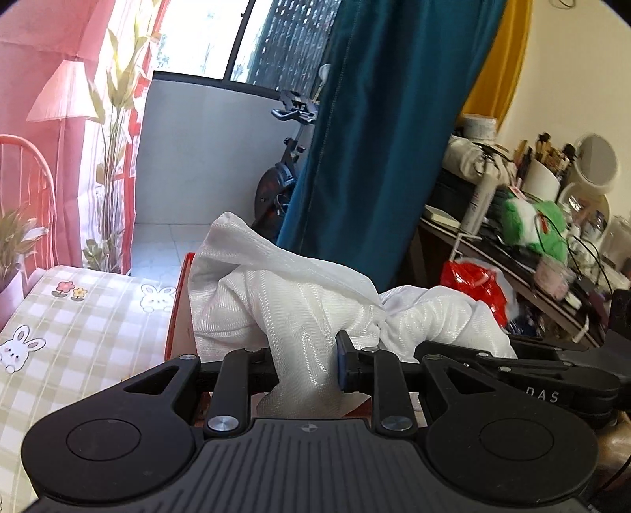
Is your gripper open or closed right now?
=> My gripper looks open, with its two jaws spread apart.
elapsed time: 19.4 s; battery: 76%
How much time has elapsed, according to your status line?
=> The elapsed time is 19.4 s.
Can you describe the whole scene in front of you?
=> I'm in a home interior, with a bundle of shiny white fabric-like material in front of my black gripper. On the left is a checked surface with cartoon bunnies beside a pink curtain, and on the right is a desk crowded with various items. Behind a teal curtain, an exercise bike stands near a window.
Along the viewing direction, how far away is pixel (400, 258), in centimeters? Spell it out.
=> Sixty-seven centimetres.
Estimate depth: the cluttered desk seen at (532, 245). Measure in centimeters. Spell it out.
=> Fifty-four centimetres.
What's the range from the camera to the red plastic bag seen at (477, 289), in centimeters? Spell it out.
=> Fifty-one centimetres.
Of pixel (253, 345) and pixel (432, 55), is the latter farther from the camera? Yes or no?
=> Yes.
